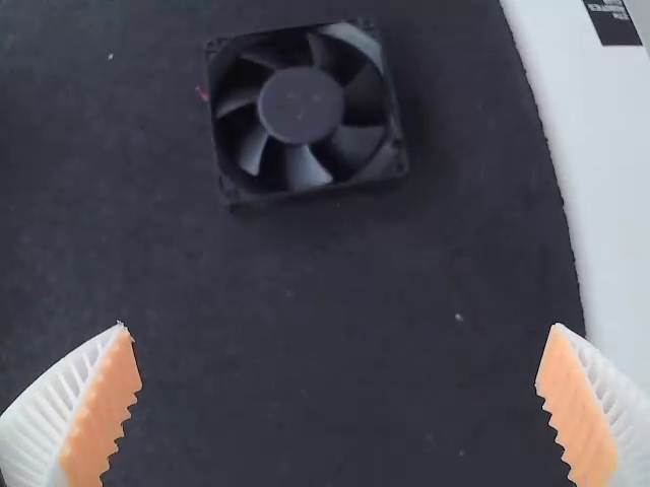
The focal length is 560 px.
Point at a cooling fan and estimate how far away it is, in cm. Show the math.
Position in the image: (303, 112)
Edges: (212, 124), (394, 98)
Size in the image = √((394 - 212)² + (124 - 98)²) = 184 px
Real size ≈ 9.2 cm
Depth = focal length × real size / size in the image = 560 × 9.2 / 184 = 28.0 cm
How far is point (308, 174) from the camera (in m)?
0.267
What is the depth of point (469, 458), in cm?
28.8
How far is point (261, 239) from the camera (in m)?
0.290
